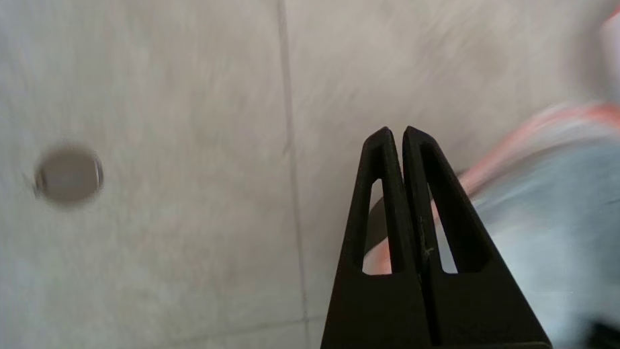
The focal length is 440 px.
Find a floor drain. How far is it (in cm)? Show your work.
Pixel: (67, 176)
Endpoints: (69, 144), (69, 206)
Span in pixels = 206 − 144 = 62 px
Physical span ≈ 6.2 cm
Depth = focal length × physical span ÷ span in pixels = 440 × 6.2 ÷ 62 = 44.0 cm
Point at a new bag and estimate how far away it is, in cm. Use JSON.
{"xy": [604, 250], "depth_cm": 23.3}
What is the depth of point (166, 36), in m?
0.467
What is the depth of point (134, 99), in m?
0.456
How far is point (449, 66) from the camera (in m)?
0.551
